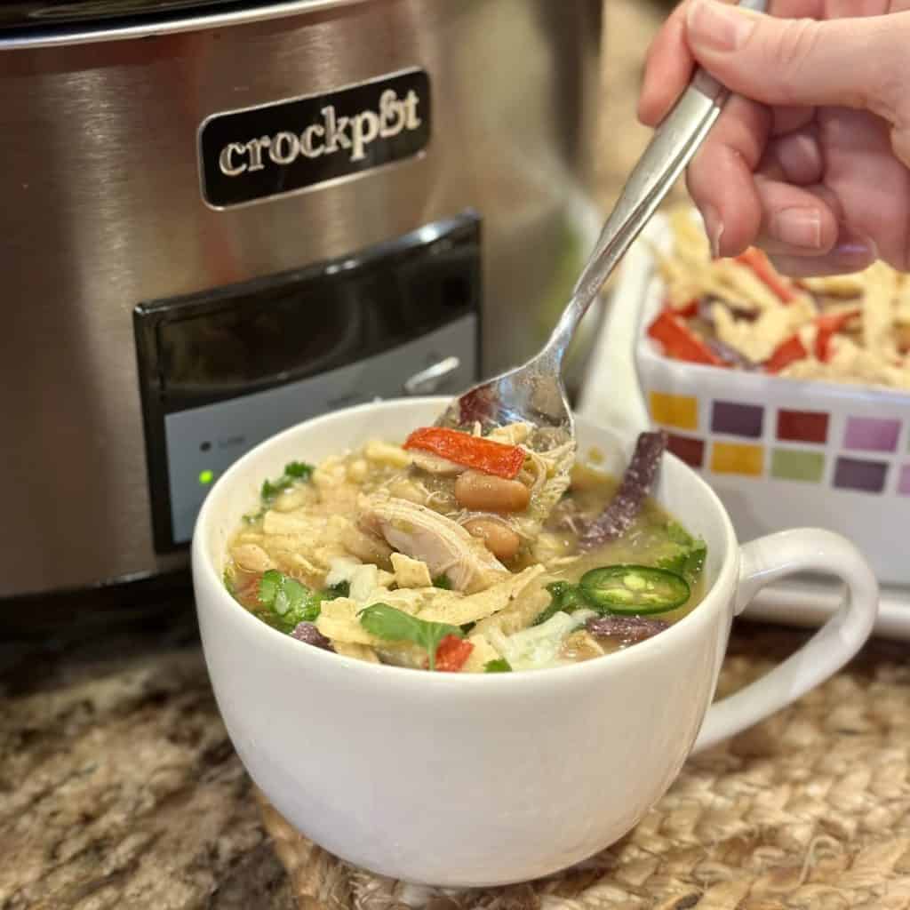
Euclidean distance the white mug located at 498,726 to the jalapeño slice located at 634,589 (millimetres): 64
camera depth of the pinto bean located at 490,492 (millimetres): 484
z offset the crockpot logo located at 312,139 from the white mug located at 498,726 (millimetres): 66
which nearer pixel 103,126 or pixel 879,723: pixel 103,126
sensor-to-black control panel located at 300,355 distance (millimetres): 527
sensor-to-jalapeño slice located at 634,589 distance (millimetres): 477
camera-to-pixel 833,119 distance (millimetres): 558
